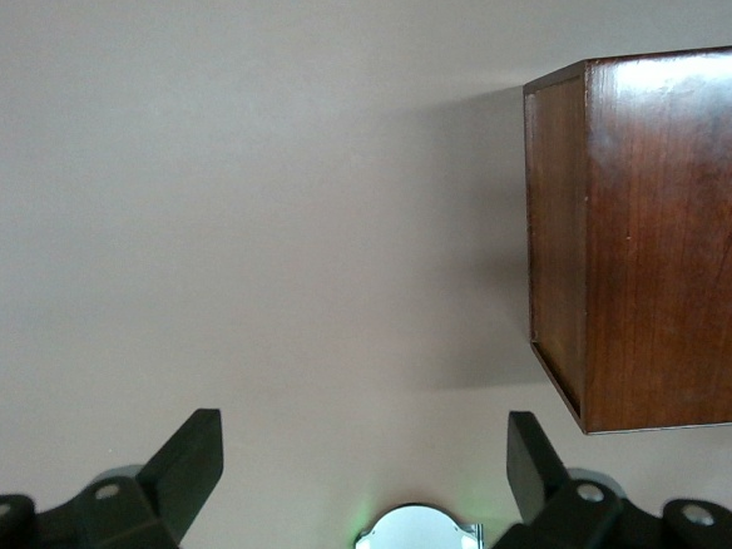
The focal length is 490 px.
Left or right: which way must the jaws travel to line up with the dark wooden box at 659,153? Right.
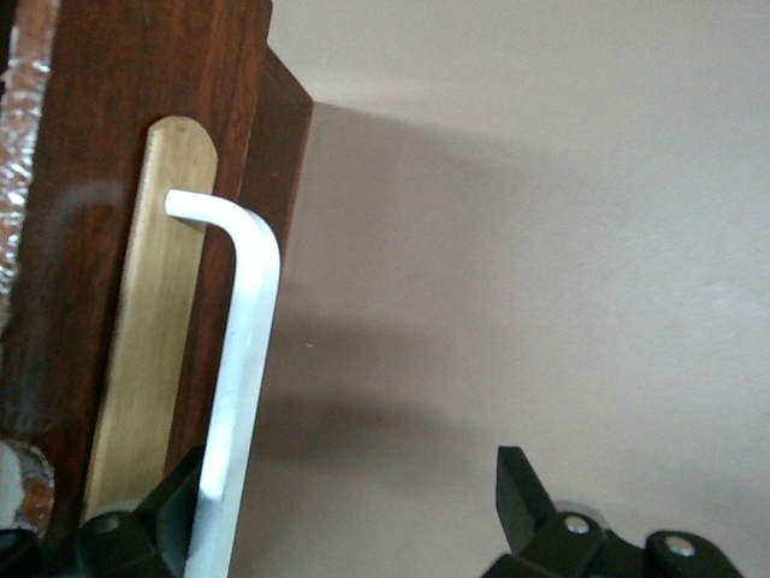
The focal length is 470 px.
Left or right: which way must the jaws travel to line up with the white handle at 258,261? Left.
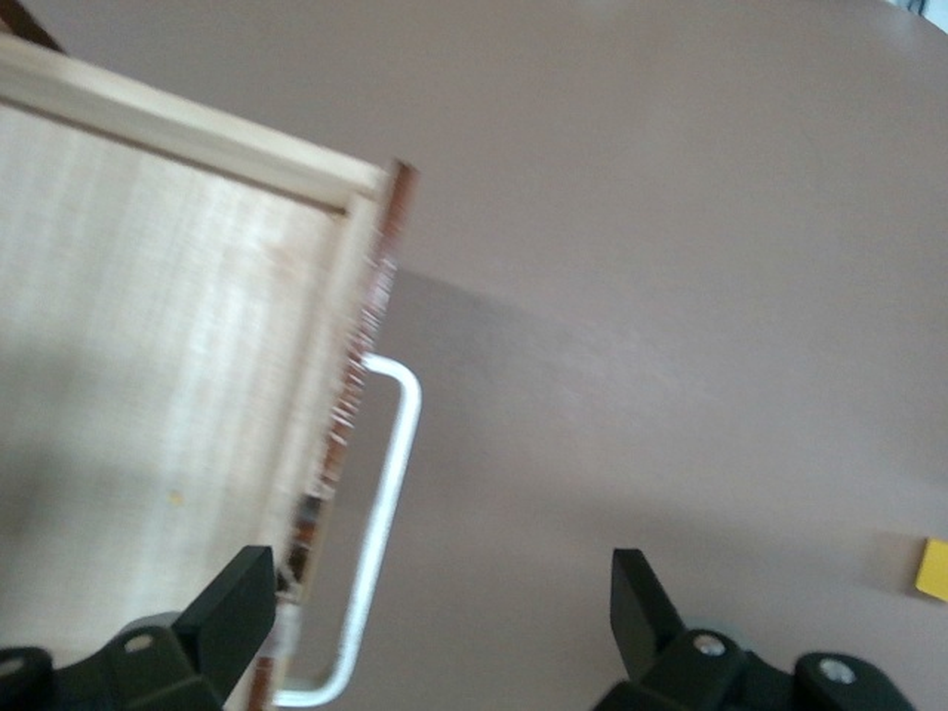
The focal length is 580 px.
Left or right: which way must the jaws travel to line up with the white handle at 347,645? Left.
